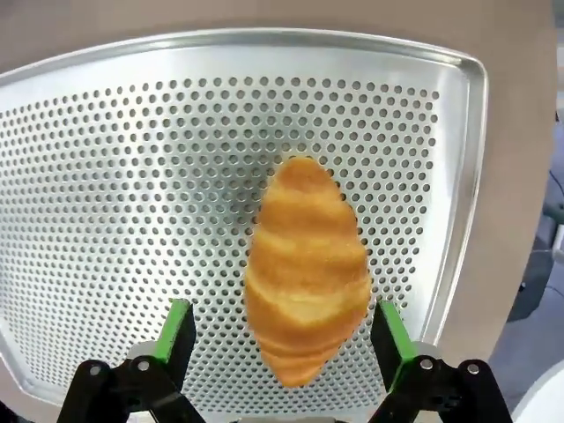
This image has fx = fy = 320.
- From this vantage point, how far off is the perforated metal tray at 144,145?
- 16 cm.
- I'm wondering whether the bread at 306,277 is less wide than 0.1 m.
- yep
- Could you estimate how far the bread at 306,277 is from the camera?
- Its depth is about 14 cm.
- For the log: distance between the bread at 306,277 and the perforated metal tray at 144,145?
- 11 cm
